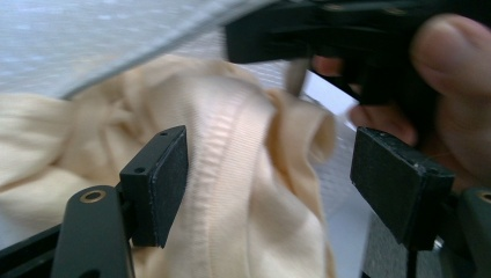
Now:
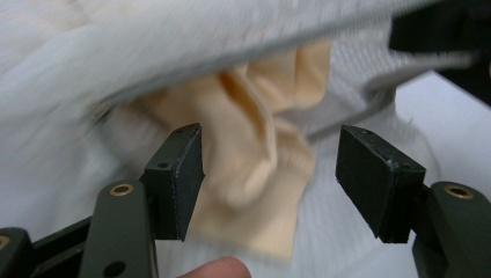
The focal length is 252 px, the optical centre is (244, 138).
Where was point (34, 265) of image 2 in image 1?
on the gripper
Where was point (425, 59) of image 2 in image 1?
[269, 62]
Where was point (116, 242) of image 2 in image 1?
on the gripper
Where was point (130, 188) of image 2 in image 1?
on the gripper
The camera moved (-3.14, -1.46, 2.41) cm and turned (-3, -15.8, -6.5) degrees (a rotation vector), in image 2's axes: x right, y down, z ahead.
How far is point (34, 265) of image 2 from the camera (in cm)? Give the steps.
In image 1: it moves with the camera, so can't triangulate
Estimated depth ≈ 5.6 cm
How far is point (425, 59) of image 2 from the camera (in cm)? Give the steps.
In image 1: (269, 62)
Lens distortion: small
Without the rotation = (269, 62) rotated by (3, 15.8, 6.5) degrees = (355, 49)
Disparity in x = 355 - 425 = -70 px
Pixels from centre = 355 - 244 = 111 px
Depth = (focal length · move right - pixels from centre · move ahead) / disparity = (252 · (-3.14) - 111 · 2.41) / (-70) = (-791.28 - 267.51) / (-70) = -1058.79 / (-70) = 15.1 cm
